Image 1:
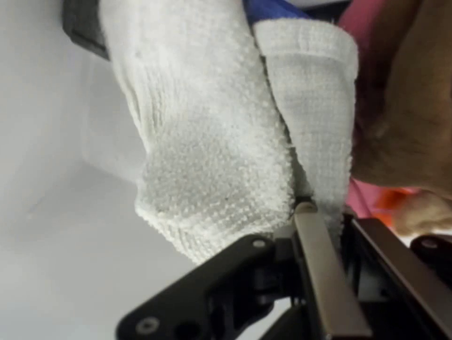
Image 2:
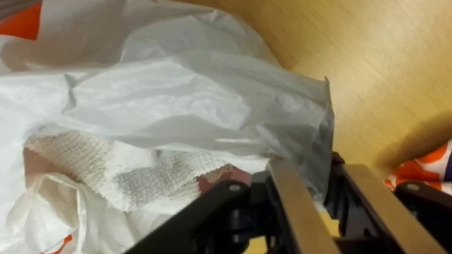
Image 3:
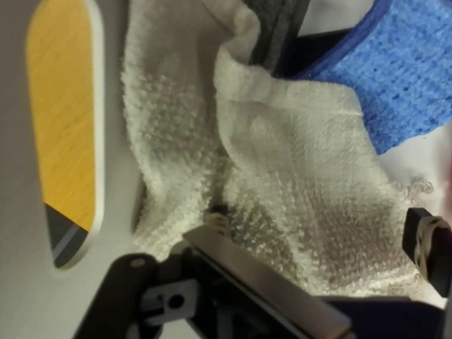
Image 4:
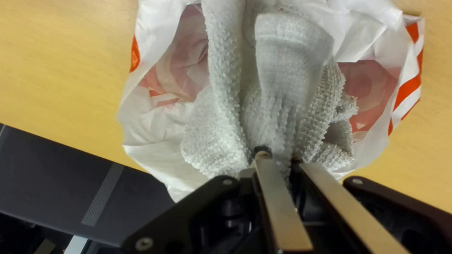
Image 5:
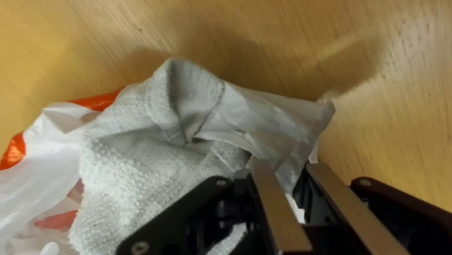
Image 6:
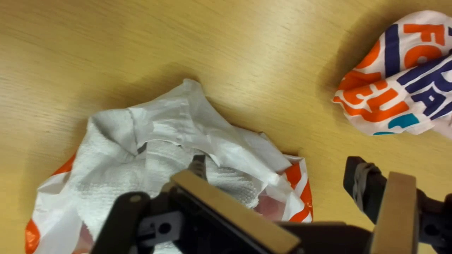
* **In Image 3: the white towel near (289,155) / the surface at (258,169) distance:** 19 mm
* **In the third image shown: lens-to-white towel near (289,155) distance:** 158 mm
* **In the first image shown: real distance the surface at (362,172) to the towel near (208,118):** 88 mm
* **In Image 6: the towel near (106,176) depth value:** 251 mm
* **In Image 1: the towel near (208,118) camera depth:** 161 mm
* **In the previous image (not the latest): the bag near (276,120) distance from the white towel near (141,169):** 78 mm
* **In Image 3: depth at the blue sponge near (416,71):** 149 mm
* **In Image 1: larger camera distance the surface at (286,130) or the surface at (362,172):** the surface at (362,172)
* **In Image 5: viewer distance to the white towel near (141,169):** 142 mm
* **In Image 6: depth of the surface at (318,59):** 267 mm
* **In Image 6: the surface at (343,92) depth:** 254 mm
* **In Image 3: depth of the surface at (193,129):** 148 mm
